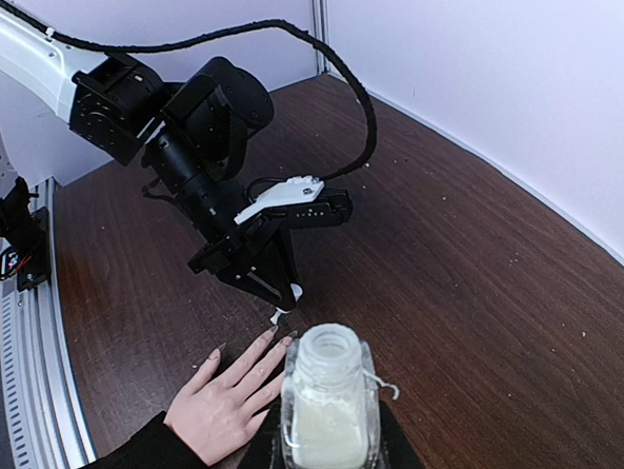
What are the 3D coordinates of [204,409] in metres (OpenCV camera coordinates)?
(-0.102, 0.165, 0.301)

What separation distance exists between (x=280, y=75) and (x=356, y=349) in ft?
2.857

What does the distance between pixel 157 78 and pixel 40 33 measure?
125 millimetres

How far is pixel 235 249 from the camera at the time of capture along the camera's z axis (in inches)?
11.15

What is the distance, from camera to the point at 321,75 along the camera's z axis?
32.88 inches

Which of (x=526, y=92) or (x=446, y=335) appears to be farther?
(x=526, y=92)

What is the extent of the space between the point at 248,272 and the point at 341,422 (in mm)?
271

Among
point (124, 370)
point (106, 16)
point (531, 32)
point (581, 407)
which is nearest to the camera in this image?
point (581, 407)

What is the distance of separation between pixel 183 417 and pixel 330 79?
2.537 ft

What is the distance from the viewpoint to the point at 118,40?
0.575 metres

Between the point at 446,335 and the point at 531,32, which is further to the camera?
the point at 531,32

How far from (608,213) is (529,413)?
34.3cm

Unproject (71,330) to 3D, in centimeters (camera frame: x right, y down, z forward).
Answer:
(-32.6, 13.0, 39.6)

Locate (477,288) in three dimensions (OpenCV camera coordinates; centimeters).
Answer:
(20.1, 6.6, 40.2)

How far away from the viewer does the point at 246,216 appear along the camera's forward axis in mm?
297

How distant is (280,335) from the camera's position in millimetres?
383

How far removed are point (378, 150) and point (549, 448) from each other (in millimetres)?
513

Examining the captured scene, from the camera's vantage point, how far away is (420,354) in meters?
0.356

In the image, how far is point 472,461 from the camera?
27.2 centimetres

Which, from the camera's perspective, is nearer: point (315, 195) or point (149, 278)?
point (315, 195)

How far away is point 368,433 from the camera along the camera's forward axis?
66 mm

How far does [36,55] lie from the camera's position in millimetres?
213

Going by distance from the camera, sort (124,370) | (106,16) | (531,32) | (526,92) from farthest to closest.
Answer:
(106,16) → (526,92) → (531,32) → (124,370)
